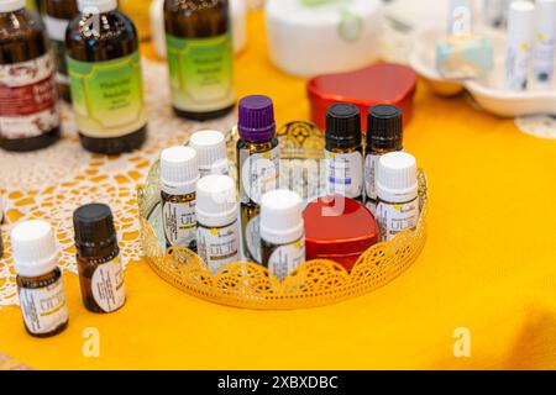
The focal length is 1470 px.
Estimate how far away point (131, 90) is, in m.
0.985
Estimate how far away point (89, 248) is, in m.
0.797
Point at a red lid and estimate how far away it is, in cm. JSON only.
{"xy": [363, 90], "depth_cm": 101.7}
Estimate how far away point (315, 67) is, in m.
1.097
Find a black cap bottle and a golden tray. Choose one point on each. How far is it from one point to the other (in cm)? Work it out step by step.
Black cap bottle: pixel (98, 258), depth ~ 80.2 cm
Golden tray: pixel (260, 278), depth ~ 81.4 cm
Offset across the image ~ 8.9 cm
Depth offset = 81.4 - 80.2 = 1.2 cm
Distance = sqrt(offset across the image**2 + depth offset**2) = sqrt(8.9**2 + 1.2**2) = 9.0 cm
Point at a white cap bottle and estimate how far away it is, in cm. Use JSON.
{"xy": [38, 279], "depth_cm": 78.7}
